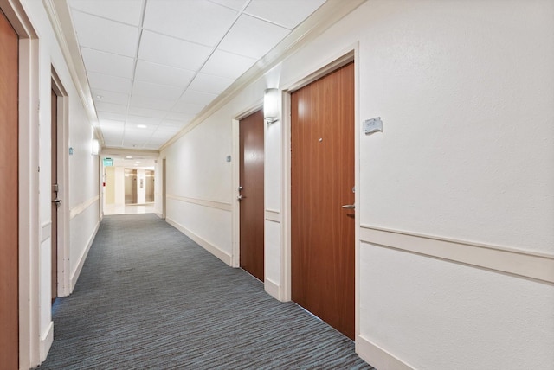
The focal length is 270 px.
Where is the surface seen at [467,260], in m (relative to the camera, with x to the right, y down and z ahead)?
(0.91, 0.36, 1.28)

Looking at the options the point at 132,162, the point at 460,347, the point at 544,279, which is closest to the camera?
the point at 544,279

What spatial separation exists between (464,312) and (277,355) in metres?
1.19

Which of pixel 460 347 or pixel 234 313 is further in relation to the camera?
pixel 234 313

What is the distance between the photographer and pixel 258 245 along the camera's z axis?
3.36 meters

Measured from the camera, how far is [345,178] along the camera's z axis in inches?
81.1

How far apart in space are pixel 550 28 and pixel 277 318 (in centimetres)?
245

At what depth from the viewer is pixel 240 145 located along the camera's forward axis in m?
3.81

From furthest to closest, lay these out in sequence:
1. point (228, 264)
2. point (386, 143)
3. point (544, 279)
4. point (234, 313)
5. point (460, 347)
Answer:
point (228, 264) > point (234, 313) > point (386, 143) > point (460, 347) > point (544, 279)

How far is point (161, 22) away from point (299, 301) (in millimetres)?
2743

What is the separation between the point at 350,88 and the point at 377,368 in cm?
192

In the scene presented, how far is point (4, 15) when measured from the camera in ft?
4.76

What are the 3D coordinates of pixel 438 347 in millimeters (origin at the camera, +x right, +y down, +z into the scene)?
(841, 845, 1397)

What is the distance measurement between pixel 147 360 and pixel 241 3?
2.56 metres

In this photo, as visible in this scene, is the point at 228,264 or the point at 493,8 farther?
the point at 228,264

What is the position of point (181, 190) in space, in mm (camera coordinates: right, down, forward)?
(-2463, 145, 6910)

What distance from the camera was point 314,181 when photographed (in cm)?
238

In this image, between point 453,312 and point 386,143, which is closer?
point 453,312

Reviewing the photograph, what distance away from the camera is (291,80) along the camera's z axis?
8.42 feet

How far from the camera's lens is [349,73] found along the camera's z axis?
203cm

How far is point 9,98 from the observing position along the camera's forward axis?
1543mm

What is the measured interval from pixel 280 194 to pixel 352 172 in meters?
0.93

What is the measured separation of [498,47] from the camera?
1.17 meters
